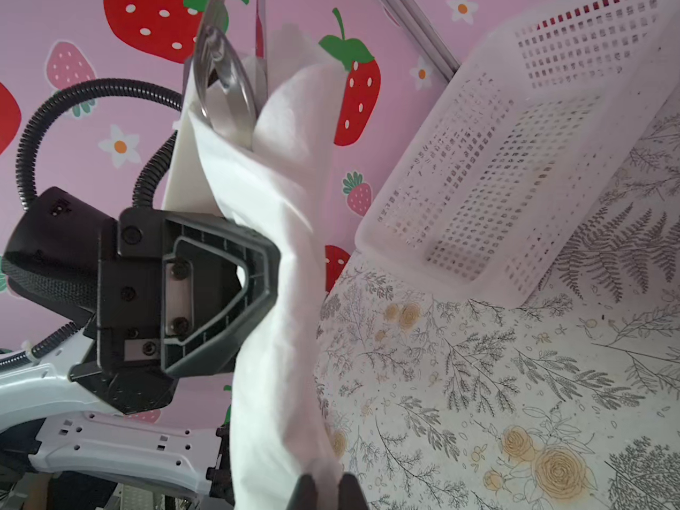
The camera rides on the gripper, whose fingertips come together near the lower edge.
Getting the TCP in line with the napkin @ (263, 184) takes 0.6 in left and 2.6 in up.
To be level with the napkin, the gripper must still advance 1.6 in.
